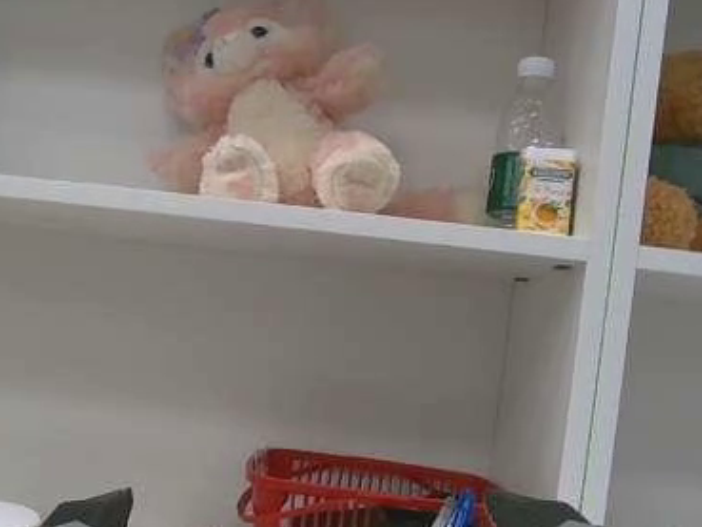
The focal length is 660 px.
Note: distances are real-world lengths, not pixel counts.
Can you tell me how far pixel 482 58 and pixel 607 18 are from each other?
0.22 meters

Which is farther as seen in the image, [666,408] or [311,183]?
[666,408]

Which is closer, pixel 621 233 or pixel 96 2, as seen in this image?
pixel 621 233

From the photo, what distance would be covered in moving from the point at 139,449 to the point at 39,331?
0.19 meters

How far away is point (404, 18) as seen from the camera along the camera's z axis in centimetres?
79.4

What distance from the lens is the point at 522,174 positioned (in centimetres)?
62.7

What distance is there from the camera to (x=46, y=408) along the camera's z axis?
75.9 centimetres

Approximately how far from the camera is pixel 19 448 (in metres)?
0.75

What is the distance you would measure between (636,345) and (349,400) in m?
0.34

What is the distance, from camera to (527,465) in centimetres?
64.0

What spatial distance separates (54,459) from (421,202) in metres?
0.53

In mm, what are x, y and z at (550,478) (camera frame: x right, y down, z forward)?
(170, 186, 574)

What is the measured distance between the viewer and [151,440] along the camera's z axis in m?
0.76

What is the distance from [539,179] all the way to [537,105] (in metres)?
0.10

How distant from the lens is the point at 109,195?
0.56 metres

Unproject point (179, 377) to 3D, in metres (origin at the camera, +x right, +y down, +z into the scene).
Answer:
(-0.207, 0.139, 0.770)

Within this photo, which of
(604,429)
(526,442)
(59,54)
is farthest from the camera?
(59,54)

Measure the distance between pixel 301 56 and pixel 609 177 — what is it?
1.106 ft

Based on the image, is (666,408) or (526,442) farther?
(666,408)

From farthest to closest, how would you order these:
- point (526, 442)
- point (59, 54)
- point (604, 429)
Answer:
point (59, 54)
point (526, 442)
point (604, 429)

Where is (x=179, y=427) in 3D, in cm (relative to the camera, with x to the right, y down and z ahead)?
(-20.7, 19.9, 76.6)

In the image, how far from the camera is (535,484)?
1.998ft

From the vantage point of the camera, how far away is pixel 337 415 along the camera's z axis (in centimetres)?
77.4
